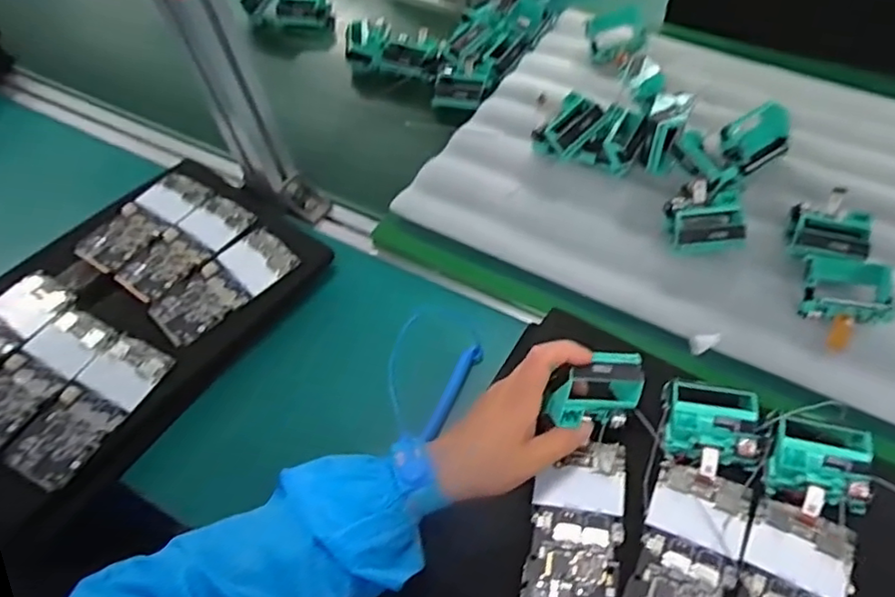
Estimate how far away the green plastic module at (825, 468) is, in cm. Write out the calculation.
Endpoints: (765, 463), (872, 487)
True size ≈ 8.1 cm
Size in the image = sqrt((872 - 765)^2 + (487 - 463)^2) = 110 px
Focal length ≈ 610 px
Distance = focal length * true size / size in the image = 610 * 8.1 / 110 = 44.9 cm
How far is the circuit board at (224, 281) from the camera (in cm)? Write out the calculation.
Endpoints: (161, 330), (284, 242)
True size ≈ 14.3 cm
Size in the image = sqrt((284 - 161)^2 + (330 - 242)^2) = 151 px
Distance = focal length * true size / size in the image = 610 * 14.3 / 151 = 57.8 cm
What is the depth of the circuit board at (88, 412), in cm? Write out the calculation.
Endpoints: (151, 346), (23, 477)
True size ≈ 15.6 cm
Size in the image = sqrt((151 - 23)^2 + (477 - 346)^2) = 183 px
Distance = focal length * true size / size in the image = 610 * 15.6 / 183 = 52.0 cm
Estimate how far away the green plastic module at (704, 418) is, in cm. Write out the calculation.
Endpoints: (661, 435), (761, 436)
True size ≈ 7.7 cm
Size in the image = sqrt((761 - 661)^2 + (436 - 435)^2) = 100 px
Distance = focal length * true size / size in the image = 610 * 7.7 / 100 = 47.0 cm
